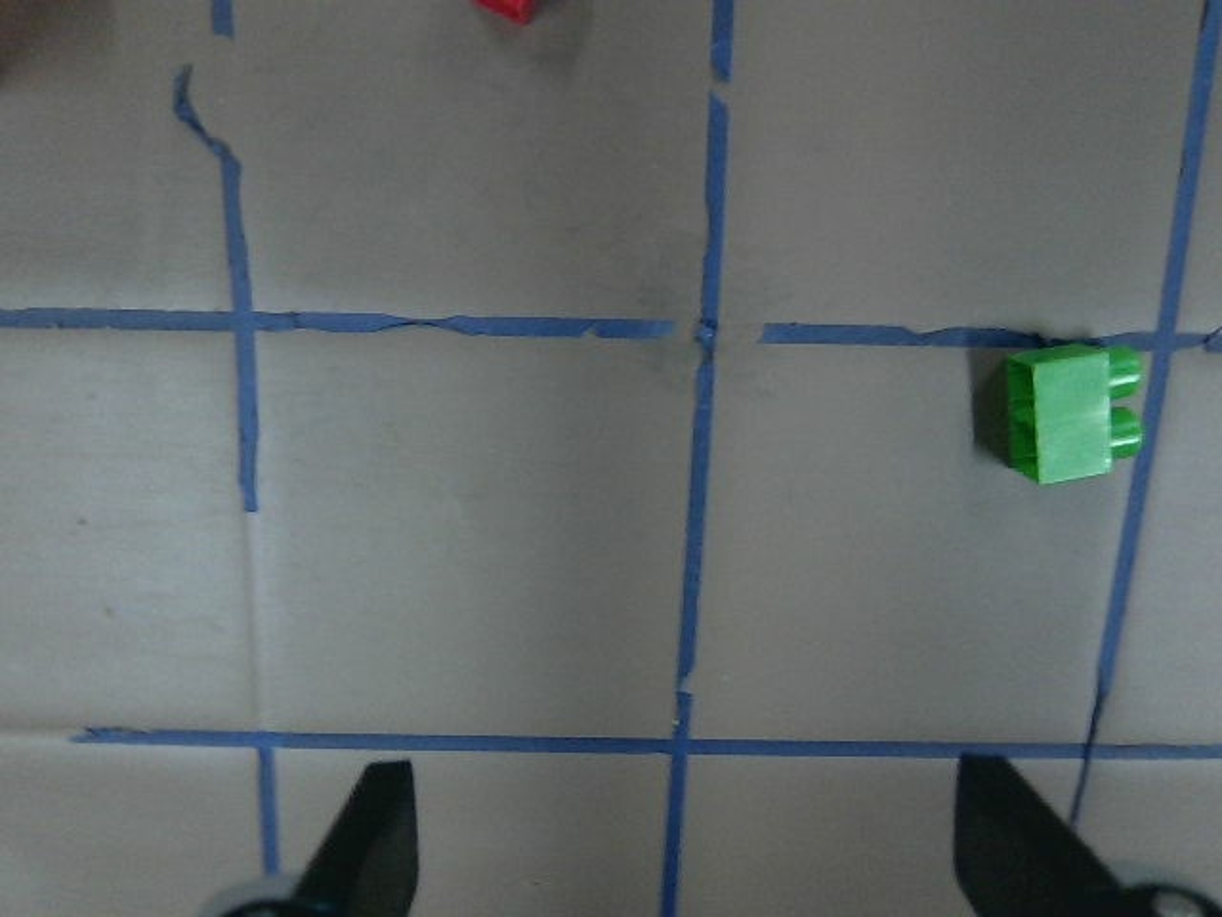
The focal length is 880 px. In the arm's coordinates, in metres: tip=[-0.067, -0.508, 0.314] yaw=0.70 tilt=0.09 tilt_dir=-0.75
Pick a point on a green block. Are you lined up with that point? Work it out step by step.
Green block: pixel (1066, 428)
Going straight down, the gripper lands at: (633, 463)
Gap right in the picture ≈ 0.213 m
Gap up in the picture ≈ 0.020 m
Picture right, in the arm's axes = (cos(yaw), sin(yaw)) = (cos(0.70), sin(0.70)) = (0.765, 0.644)
Picture up, in the arm's axes = (-sin(yaw), cos(yaw)) = (-0.644, 0.765)
Move = gap right × picture right + gap up × picture up = 0.213 × (0.765, 0.644) + 0.020 × (-0.644, 0.765) = (0.150, 0.152) m
New position = tip + move = (-0.067, -0.508) + (0.150, 0.152) = (0.083, -0.356) m
Length of the move = √(0.150² + 0.152²) = 0.214 m
Lined up (within 0.02 m)? 0.214 ≥ 0.02, so no
